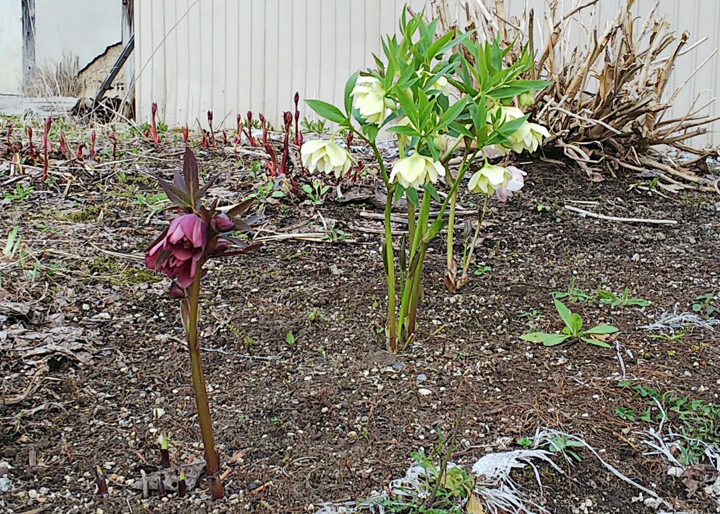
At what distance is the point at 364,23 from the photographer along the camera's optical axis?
4.23m

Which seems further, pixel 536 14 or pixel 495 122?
pixel 536 14

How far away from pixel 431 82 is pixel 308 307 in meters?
0.75

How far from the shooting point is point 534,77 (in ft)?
9.82

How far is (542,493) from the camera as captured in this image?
136cm

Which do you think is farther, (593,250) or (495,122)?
(593,250)

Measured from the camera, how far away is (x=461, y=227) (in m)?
2.50

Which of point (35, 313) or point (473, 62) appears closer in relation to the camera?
point (35, 313)

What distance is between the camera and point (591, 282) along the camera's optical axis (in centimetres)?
215

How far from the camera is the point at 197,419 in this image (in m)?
1.53

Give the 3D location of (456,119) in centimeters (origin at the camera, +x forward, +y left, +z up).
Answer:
(161, -20, 29)

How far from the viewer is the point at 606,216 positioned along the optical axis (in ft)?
8.77

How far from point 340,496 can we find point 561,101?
6.82 ft

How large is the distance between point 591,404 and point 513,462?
0.95 feet

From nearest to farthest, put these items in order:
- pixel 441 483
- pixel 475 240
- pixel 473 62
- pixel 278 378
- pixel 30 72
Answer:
pixel 441 483 < pixel 278 378 < pixel 475 240 < pixel 473 62 < pixel 30 72

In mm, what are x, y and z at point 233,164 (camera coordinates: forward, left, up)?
(3168, 532, 390)

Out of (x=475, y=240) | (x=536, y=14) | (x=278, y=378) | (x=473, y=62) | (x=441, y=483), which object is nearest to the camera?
(x=441, y=483)

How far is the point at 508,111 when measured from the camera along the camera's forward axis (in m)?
1.56

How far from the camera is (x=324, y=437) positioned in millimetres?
1487

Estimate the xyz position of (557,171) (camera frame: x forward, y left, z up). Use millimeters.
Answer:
(3068, -803, 349)

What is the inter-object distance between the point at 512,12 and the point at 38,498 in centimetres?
347

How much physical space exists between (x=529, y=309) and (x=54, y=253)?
141 centimetres

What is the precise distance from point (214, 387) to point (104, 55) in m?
4.73
